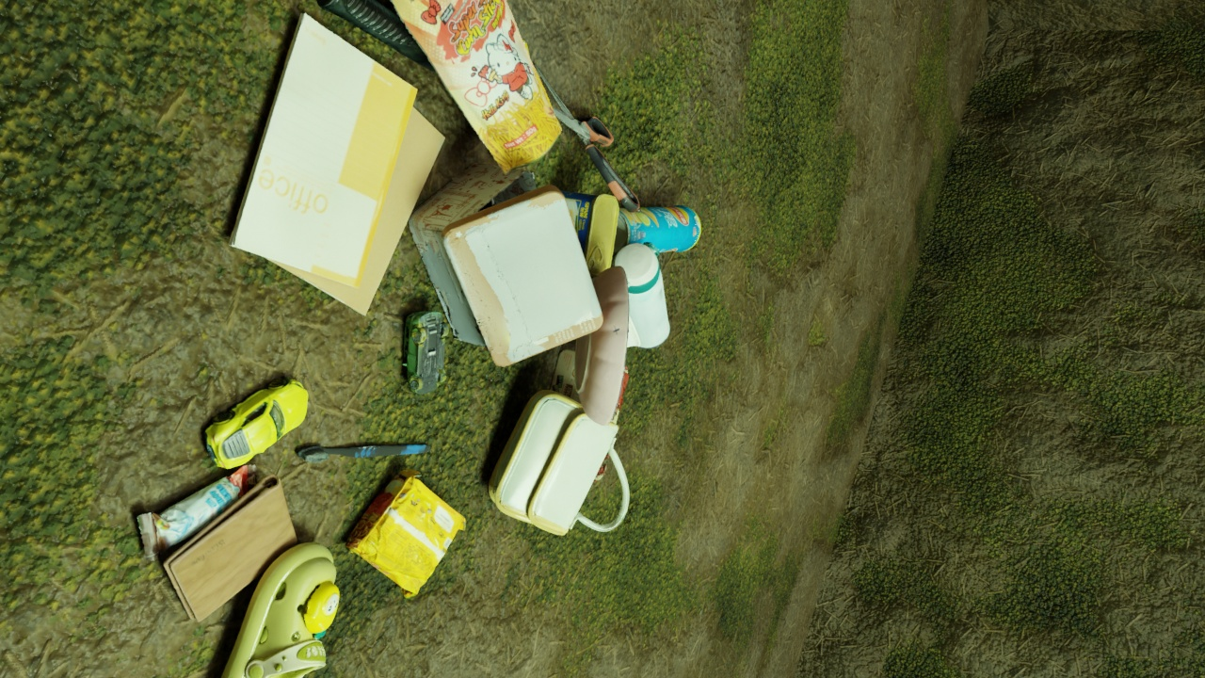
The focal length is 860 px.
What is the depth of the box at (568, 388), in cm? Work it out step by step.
Edges: (623, 371), (595, 482)
True size parallel to the image plane ≈ 15.7 cm
Apparent size = √((623 - 595)² + (482 - 371)²) = 114 px
Depth = focal length · true size / apparent size = 860 · 15.7 / 114 = 118.4 cm
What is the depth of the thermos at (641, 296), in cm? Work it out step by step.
Edges: (633, 243), (651, 348)
True size parallel to the image plane ≈ 14.9 cm
Apparent size = √((651 - 633)² + (348 - 243)²) = 107 px
Depth = focal length · true size / apparent size = 860 · 14.9 / 107 = 119.8 cm
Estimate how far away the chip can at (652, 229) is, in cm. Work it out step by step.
Edges: (618, 230), (701, 227)
True size parallel to the image plane ≈ 11.9 cm
Apparent size = √((701 - 618)² + (230 - 227)²) = 83 px
Depth = focal length · true size / apparent size = 860 · 11.9 / 83 = 123.3 cm
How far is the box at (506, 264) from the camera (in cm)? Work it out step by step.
Edges: (471, 169), (544, 351)
True size parallel to the image plane ≈ 21.1 cm
Apparent size = √((544 - 471)² + (351 - 169)²) = 196 px
Depth = focal length · true size / apparent size = 860 · 21.1 / 196 = 92.6 cm
